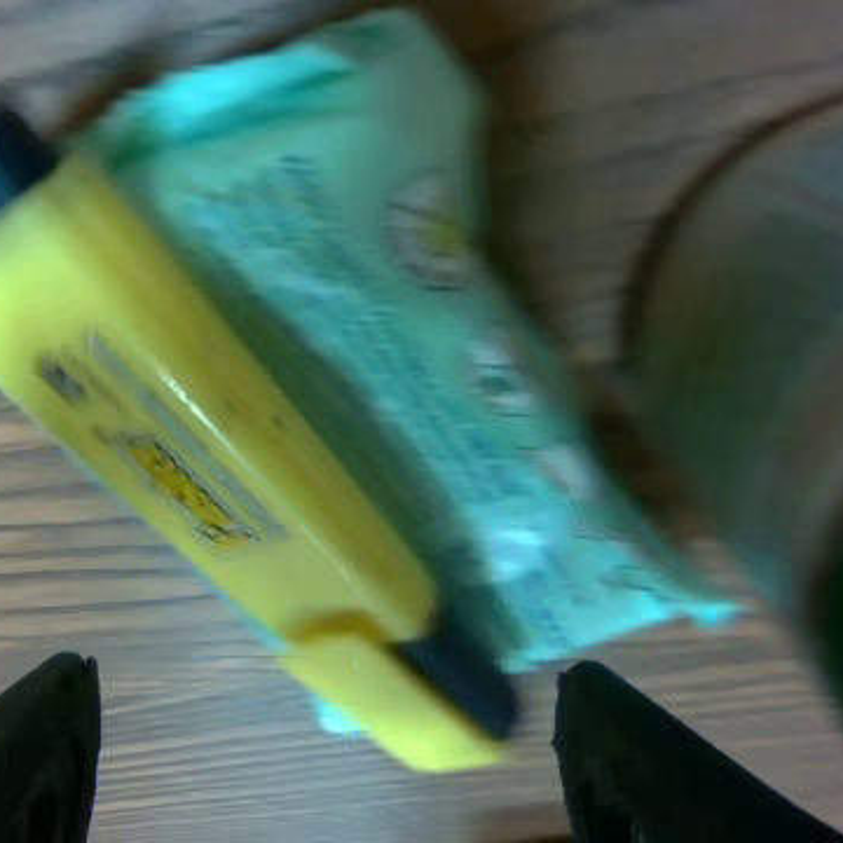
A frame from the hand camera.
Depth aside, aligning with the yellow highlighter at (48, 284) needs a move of 3.1 cm to the left and 5.0 cm up.
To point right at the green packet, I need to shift 0.5 cm to the left and 6.3 cm up.
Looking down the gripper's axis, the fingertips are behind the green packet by 1.5 cm.
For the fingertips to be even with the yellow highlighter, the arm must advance 1.0 cm.
